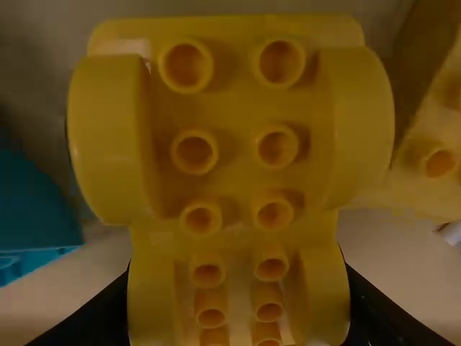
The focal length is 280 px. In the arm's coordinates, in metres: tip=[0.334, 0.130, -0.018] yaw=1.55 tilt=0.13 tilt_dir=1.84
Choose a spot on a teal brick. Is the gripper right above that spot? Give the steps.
Teal brick: at (36, 208)
Where the gripper would land: (238, 277)
Offset right in the image ≈ -0.053 m
Offset up in the image ≈ 0.033 m
Image right, in the arm's axes = (cos(yaw), sin(yaw)) = (cos(1.55), sin(1.55)) = (0.021, 1.000)
Image up, in the arm's axes = (-sin(yaw), cos(yaw)) = (-1.000, 0.021)
Move = offset right * image right + offset up * image up = -0.053 * (0.021, 1.000) + 0.033 * (-1.000, 0.021) = (-0.034, -0.052) m
New position = tip + move = (0.334, 0.130) + (-0.034, -0.052) = (0.300, 0.078) m
Distance to move = sqrt((-0.034)^2 + (-0.052)^2) = 0.062 m
Lined up (within 0.02 m)? 0.062 >= 0.02, so no
